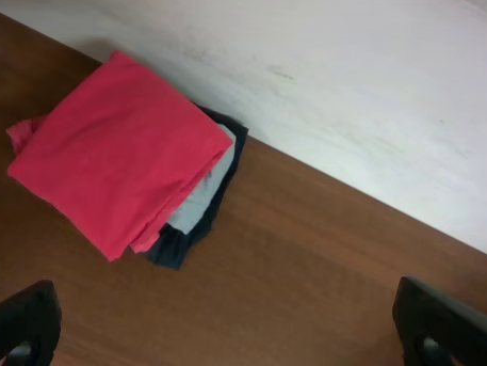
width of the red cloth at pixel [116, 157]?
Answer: roughly 20.1 centimetres
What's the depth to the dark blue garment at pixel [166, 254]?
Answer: roughly 48.8 centimetres
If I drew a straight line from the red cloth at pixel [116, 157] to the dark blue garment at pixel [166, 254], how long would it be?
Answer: roughly 15.2 centimetres
